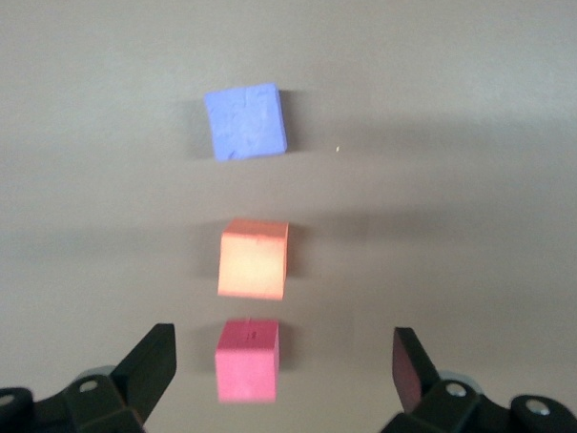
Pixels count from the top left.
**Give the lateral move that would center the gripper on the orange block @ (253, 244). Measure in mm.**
41 mm to the left

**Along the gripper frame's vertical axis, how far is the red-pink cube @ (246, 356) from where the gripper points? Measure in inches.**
4.2 in down

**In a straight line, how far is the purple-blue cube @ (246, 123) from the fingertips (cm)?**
20.6 cm

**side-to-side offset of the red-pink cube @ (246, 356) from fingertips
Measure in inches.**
2.1 in to the left

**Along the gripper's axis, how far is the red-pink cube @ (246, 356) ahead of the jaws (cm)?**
20.1 cm

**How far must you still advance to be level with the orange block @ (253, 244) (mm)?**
181 mm

